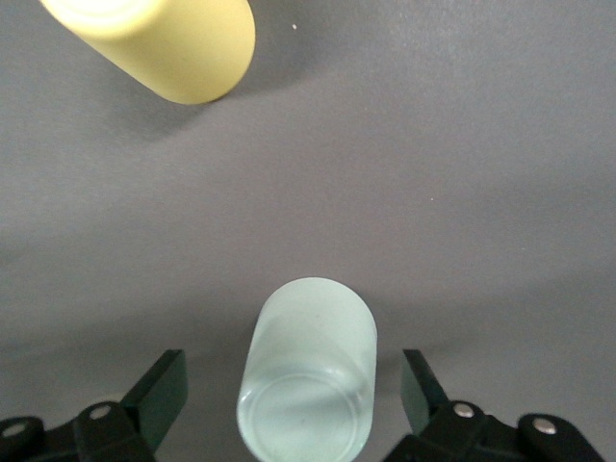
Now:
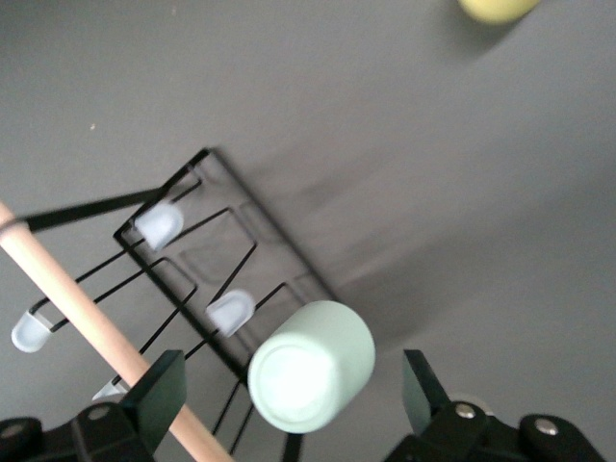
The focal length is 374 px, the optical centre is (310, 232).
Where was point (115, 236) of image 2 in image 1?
out of view
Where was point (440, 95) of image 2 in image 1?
[95, 182]
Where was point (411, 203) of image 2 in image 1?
[48, 315]
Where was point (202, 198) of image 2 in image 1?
out of view
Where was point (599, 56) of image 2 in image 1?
[306, 181]
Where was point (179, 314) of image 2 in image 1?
out of view
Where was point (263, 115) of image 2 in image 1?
out of view
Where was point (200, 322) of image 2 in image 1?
out of view
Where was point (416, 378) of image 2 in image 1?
on the gripper
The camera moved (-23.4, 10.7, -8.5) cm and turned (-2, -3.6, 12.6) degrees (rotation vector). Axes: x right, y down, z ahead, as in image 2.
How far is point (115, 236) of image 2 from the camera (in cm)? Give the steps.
Match in image 1: out of view, so can't triangulate
Depth ~ 36.4 cm
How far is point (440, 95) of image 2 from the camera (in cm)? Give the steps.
Match in image 1: (95, 182)
Lens distortion: small
Without the rotation = (95, 182) rotated by (2, 3.6, -12.6) degrees = (118, 215)
Disparity in x = 118 - 440 = -322 px
Pixels from centre = 118 - 310 = -192 px
Depth = (focal length * move right - pixels from centre * move ahead) / disparity = (374 * (-23.4) - (-192) * (-8.5)) / (-322) = (-8751.6 - 1632) / (-322) = -10383.6 / (-322) = 32.2 cm
